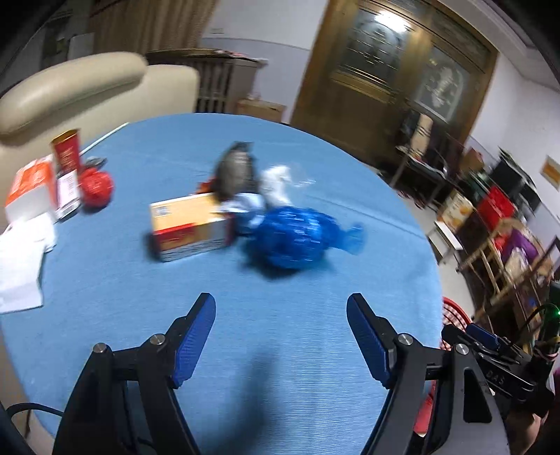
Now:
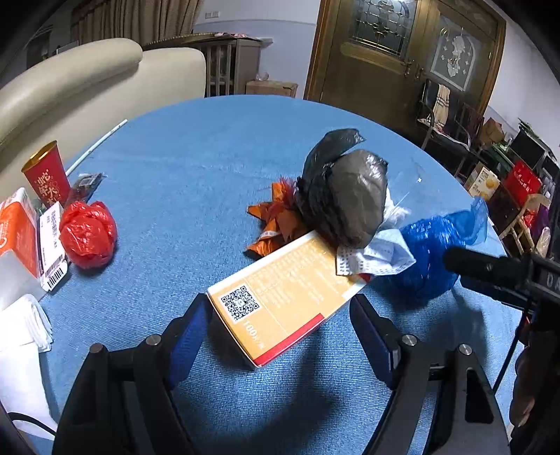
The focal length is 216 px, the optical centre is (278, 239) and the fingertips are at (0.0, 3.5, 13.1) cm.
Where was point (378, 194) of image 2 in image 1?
[239, 171]
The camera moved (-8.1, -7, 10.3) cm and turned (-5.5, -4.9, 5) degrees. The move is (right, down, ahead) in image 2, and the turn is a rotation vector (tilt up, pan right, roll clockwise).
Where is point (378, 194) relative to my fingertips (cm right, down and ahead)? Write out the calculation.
Match in image 1: (239, 171)
Lens distortion: too large to triangulate
Depth ~ 11.3 cm
Right of the camera ~ 5.8 cm
Down from the camera ~ -2.6 cm
From the fingertips = (right, down, depth) - fingertips = (5.8, -2.6, 11.3) - (0.0, 3.5, 13.1) = (5.8, -6.1, -1.8) cm
Is that point where the fingertips would close? no
